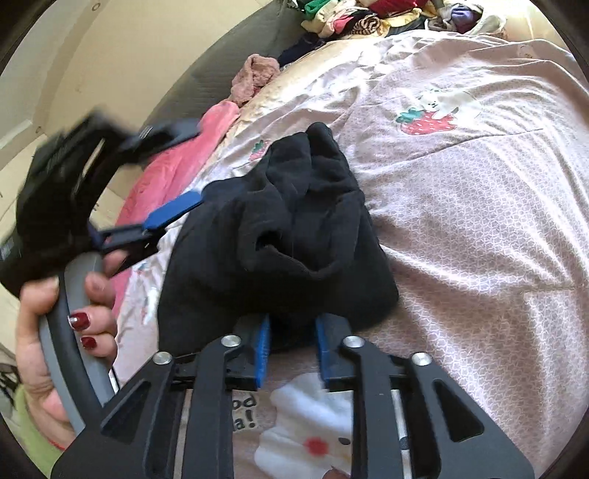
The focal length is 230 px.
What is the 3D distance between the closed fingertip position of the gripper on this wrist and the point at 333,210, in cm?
6.1

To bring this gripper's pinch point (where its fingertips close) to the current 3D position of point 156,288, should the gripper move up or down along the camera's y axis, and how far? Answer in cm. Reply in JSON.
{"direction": "down", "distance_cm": 6.6}

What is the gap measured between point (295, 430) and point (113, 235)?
0.682ft

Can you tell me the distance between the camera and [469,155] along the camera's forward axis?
13.0 cm

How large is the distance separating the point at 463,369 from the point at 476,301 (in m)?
0.04

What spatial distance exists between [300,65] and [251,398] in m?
1.36

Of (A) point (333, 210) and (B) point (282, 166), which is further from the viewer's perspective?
(B) point (282, 166)

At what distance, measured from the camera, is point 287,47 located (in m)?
1.31

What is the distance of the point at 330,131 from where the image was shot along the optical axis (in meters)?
0.23

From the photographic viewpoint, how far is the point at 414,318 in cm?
11.0

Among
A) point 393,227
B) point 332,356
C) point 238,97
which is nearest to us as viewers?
point 332,356

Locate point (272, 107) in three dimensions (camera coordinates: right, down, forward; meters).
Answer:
(-0.071, -0.466, 0.685)

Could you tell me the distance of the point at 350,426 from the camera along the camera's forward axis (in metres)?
0.10

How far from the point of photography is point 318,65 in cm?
72.2

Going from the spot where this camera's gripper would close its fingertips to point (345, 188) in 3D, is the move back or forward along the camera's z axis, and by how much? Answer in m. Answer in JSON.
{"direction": "forward", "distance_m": 0.021}

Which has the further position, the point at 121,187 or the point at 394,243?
the point at 121,187

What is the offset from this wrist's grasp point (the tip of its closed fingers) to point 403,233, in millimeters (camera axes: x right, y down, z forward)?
(73, -42, 10)

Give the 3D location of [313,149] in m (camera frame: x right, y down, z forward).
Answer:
(0.020, -0.091, 0.209)

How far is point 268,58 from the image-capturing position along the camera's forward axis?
4.221ft

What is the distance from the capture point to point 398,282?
127 millimetres

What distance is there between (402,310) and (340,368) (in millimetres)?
72

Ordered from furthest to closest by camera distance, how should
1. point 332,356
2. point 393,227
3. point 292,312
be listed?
point 393,227
point 292,312
point 332,356

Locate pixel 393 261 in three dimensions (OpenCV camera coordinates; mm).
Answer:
(64, 12, 134)

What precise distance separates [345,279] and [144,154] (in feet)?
0.46

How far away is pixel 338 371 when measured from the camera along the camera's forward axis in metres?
0.06

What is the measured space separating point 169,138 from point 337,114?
0.874ft

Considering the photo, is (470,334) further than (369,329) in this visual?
No
